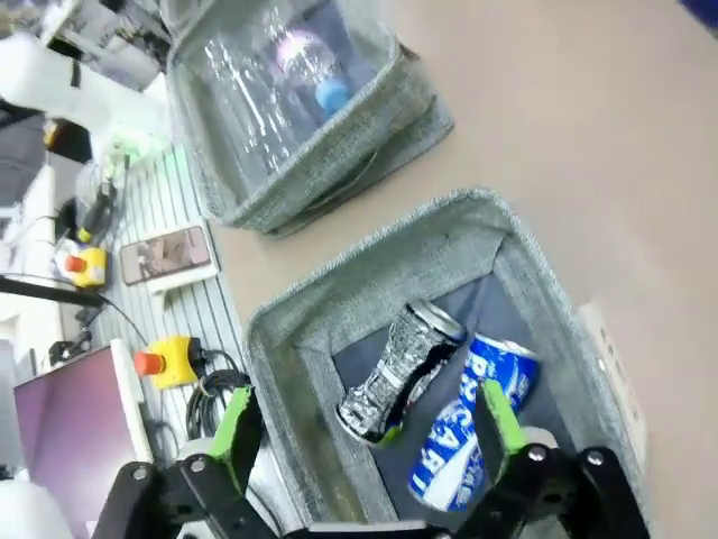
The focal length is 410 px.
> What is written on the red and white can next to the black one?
That can is blue and white.
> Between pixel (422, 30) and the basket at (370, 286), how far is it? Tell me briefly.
I get 28.1 centimetres.
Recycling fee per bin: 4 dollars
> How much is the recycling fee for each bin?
4 dollars
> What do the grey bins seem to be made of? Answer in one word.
Fabric
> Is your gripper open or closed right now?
Your gripper is open.
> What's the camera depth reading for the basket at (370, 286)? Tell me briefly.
33.4 centimetres from the camera.
